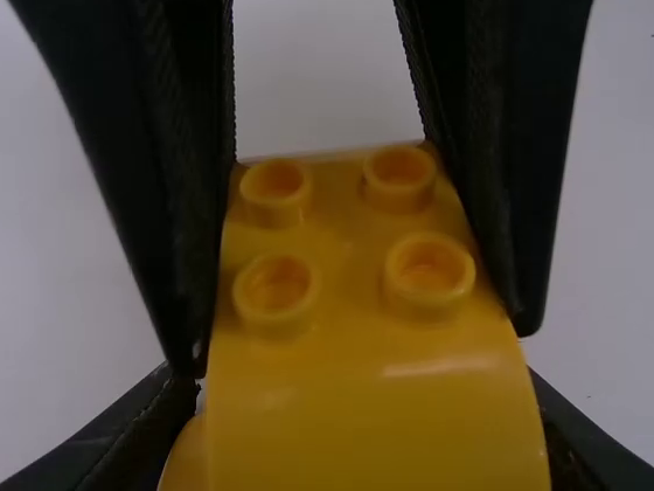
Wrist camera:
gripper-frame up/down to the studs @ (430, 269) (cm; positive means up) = +4
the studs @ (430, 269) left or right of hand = right
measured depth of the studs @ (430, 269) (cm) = 6
